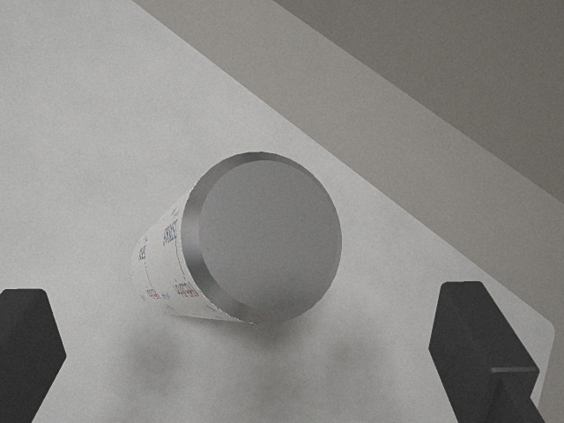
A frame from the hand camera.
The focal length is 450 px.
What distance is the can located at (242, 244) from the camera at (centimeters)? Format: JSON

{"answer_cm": 12.9}

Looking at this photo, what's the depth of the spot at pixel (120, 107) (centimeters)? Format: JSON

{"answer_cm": 25.6}

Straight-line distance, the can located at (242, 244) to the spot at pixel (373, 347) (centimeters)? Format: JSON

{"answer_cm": 19.8}

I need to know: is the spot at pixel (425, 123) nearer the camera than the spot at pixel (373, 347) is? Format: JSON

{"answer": false}

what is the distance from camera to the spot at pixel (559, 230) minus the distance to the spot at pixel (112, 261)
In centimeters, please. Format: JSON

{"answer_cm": 15.9}

